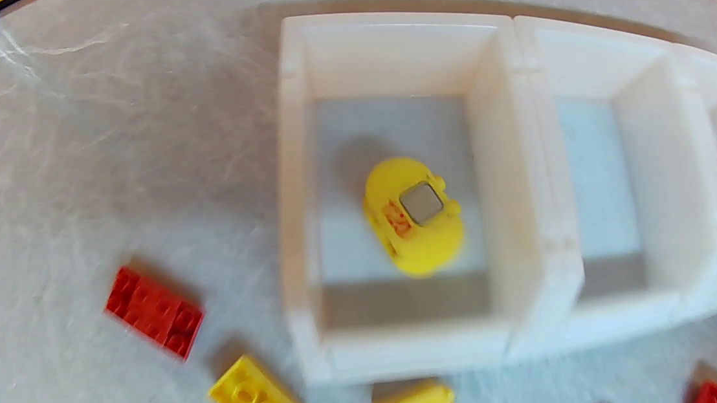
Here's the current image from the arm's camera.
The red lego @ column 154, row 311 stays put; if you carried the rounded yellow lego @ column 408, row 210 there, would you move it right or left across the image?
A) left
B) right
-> A)
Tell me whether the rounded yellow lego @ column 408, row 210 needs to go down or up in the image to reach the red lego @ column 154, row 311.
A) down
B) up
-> A)
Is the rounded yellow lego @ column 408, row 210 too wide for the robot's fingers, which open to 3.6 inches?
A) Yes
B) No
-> B)
